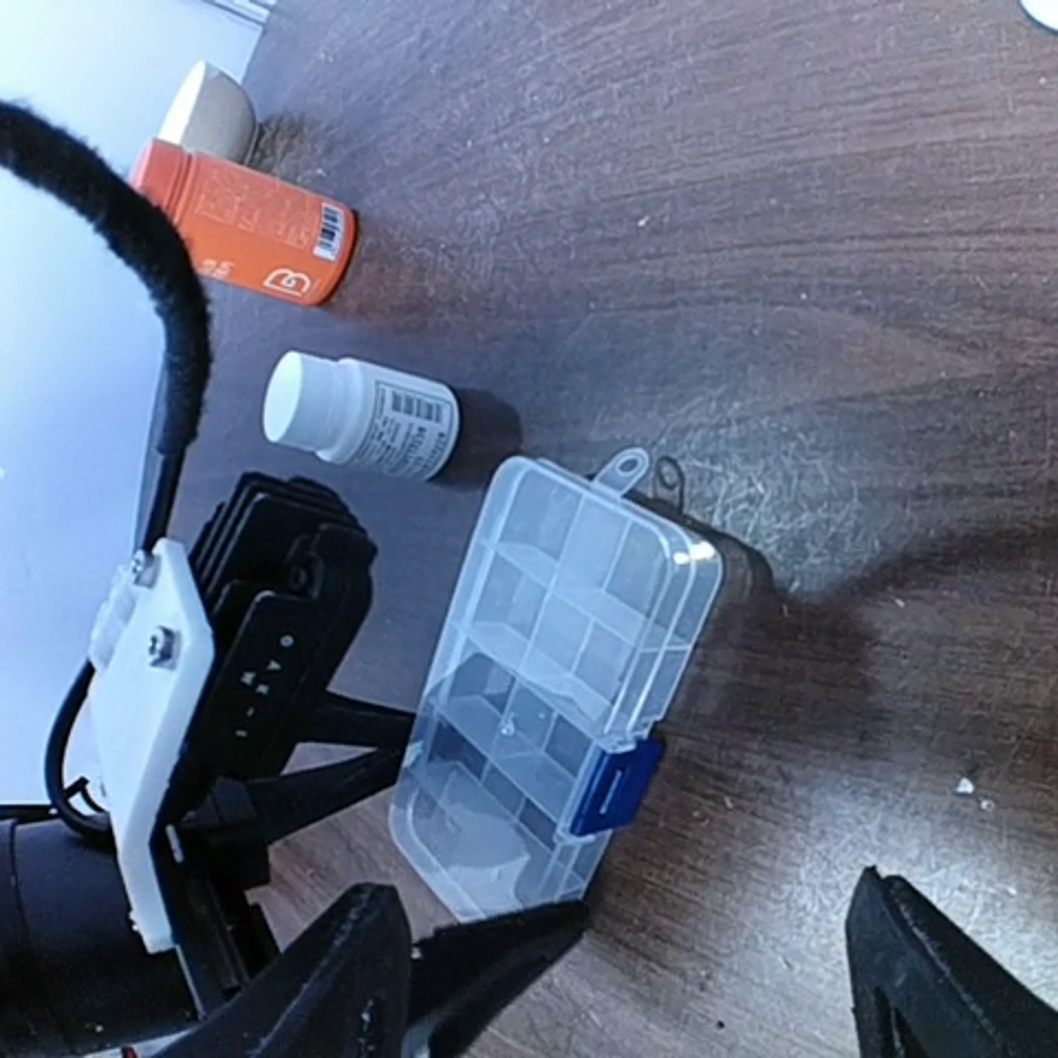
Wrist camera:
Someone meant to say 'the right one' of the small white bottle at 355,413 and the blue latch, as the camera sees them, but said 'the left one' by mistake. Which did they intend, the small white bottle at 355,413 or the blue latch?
the blue latch
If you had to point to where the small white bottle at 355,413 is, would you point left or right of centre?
left
